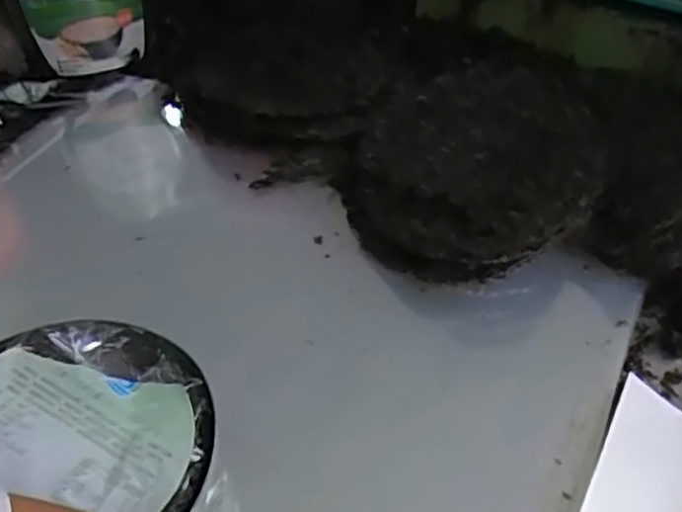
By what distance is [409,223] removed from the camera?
0.568m

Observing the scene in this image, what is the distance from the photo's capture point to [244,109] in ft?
2.148

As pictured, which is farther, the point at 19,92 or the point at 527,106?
the point at 19,92

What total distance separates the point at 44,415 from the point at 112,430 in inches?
1.63

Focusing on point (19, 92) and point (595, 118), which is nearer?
point (595, 118)

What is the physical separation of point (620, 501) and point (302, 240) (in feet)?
1.019

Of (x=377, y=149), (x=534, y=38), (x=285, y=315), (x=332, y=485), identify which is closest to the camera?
(x=332, y=485)

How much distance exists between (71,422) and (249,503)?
4.60 inches

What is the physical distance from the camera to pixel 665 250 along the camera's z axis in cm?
57.9

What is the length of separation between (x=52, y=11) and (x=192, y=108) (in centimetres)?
18.4

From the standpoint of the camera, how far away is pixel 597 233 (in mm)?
579

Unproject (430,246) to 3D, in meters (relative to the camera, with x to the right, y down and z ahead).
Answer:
(0.069, -0.007, 0.538)

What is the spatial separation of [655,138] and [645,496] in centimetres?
30.4

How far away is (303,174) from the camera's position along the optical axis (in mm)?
647

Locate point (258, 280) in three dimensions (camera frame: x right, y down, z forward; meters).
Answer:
(-0.068, 0.020, 0.587)

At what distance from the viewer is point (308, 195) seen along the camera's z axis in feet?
2.104

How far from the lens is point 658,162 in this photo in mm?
574

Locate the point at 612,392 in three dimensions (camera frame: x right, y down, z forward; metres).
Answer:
(0.198, 0.100, 0.500)

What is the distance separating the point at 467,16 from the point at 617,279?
14.71 inches

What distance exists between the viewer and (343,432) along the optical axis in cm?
47.5

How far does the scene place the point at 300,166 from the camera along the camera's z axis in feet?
2.144

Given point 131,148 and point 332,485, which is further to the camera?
point 131,148

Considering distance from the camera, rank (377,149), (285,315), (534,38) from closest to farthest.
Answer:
(285,315) < (377,149) < (534,38)
